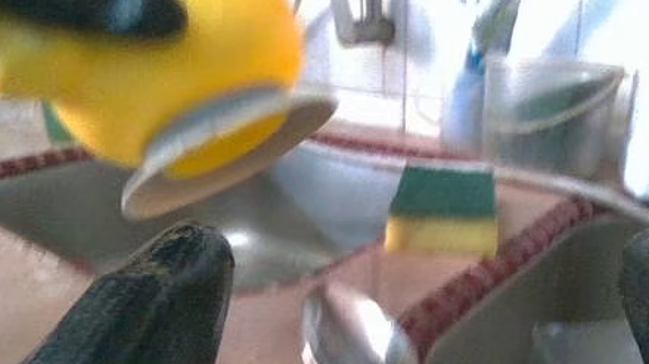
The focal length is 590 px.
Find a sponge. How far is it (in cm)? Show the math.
Location: (441, 211)
Edge pixels: (390, 206), (496, 213)
Size in pixels = √((496 − 390)² + (213 − 206)²) = 106 px
Real size ≈ 6.5 cm
Depth = focal length × real size / size in pixels = 590 × 6.5 / 106 = 36.2 cm
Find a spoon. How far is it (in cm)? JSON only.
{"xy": [360, 355], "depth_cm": 23.5}
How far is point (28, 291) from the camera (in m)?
0.321
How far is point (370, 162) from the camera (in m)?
0.591
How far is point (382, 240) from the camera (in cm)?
38.2
